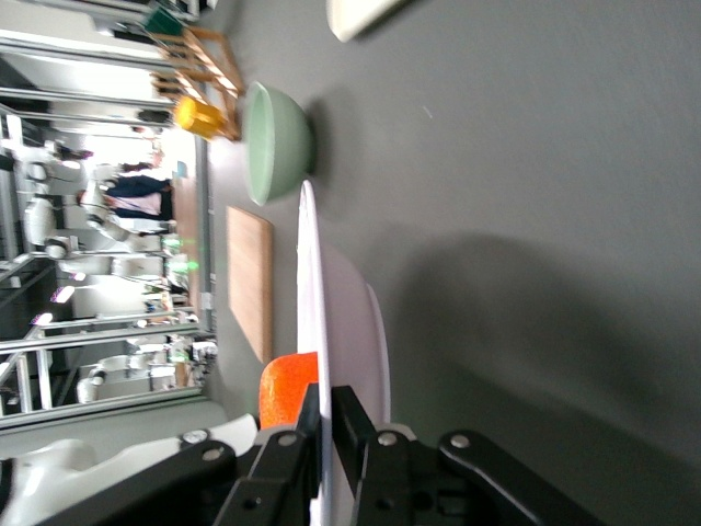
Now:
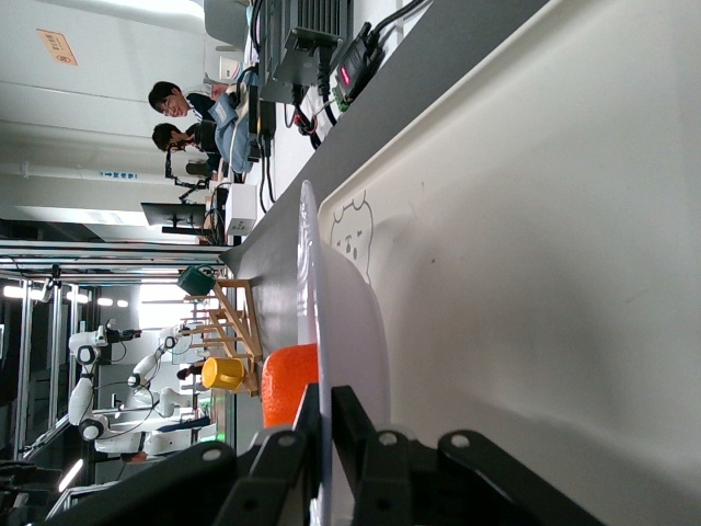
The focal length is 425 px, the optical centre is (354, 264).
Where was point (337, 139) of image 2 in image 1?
out of view
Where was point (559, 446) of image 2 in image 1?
out of view
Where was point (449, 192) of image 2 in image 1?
out of view
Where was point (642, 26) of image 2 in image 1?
out of view
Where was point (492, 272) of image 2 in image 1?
out of view
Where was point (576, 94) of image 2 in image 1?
out of view
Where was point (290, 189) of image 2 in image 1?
out of view
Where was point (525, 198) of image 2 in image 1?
out of view
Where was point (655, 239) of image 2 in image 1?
out of view
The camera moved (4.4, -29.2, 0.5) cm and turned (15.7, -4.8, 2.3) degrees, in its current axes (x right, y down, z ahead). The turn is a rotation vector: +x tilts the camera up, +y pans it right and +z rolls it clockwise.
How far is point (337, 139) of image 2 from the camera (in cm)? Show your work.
Match in image 1: out of view, so can't triangulate
Estimated depth ≈ 43.2 cm
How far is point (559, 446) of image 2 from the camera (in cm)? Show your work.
Match in image 1: out of view, so can't triangulate
Estimated depth ≈ 15.9 cm
